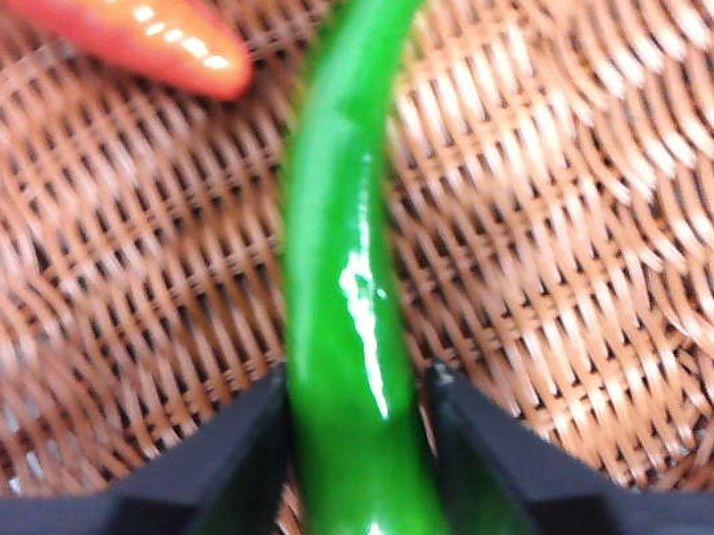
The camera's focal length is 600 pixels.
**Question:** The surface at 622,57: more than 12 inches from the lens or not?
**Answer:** No.

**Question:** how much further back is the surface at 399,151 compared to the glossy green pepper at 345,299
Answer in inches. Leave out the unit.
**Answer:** 1.4

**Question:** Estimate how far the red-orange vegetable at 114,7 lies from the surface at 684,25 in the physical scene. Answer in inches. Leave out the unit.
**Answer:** 4.9

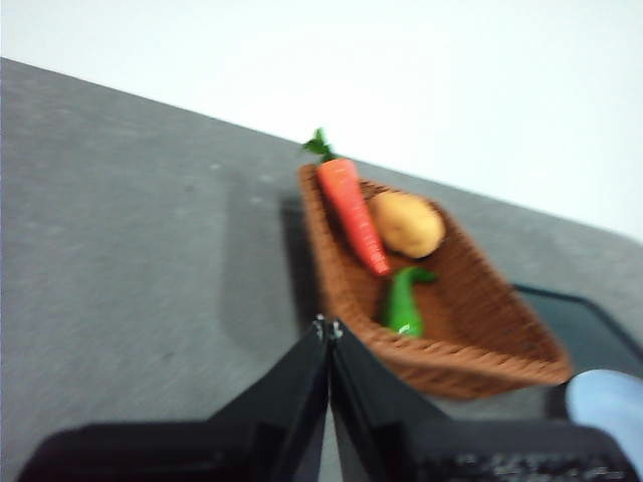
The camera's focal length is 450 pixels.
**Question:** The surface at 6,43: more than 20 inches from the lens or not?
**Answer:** Yes.

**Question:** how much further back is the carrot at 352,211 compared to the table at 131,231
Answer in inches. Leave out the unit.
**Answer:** 3.1

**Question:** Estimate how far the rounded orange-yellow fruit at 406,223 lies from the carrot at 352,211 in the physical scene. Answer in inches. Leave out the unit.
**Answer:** 2.5

